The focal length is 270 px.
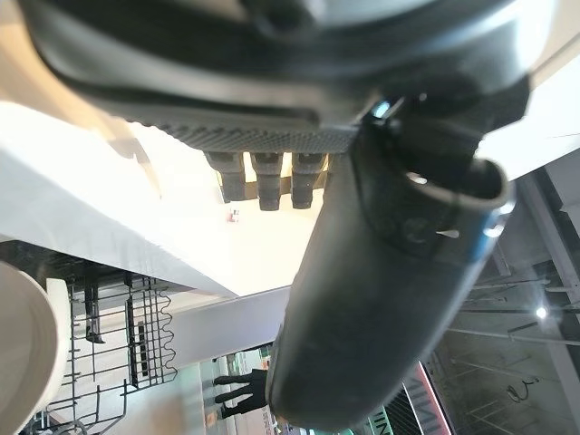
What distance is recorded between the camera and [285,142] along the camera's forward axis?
0.230ft

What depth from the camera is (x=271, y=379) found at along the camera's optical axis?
106mm

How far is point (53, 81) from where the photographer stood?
81 mm

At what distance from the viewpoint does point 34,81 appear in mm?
76

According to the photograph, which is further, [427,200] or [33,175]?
[33,175]

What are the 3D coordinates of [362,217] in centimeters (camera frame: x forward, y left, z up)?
(6.2, -1.4, 0.2)

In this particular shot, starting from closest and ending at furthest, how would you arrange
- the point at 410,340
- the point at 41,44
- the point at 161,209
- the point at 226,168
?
the point at 41,44 < the point at 410,340 < the point at 226,168 < the point at 161,209

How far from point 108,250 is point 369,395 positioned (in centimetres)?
15.6

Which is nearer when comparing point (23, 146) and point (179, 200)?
point (23, 146)

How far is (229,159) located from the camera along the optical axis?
0.098 meters

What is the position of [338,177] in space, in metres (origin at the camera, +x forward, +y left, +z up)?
(0.065, -0.009, 0.012)

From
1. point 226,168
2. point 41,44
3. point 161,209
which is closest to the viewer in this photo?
point 41,44

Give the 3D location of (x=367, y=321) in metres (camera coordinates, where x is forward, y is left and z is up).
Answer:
(0.071, -0.017, -0.024)

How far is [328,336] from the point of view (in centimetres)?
7.7

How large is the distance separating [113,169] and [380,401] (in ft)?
0.464

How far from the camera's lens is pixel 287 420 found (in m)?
0.101

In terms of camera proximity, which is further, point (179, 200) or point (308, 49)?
point (179, 200)

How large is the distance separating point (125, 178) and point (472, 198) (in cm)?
14.4

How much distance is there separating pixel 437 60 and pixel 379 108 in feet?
0.040

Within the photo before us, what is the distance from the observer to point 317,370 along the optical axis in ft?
0.279

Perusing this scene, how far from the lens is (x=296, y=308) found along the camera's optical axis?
0.273 feet

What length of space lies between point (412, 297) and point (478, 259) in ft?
0.055
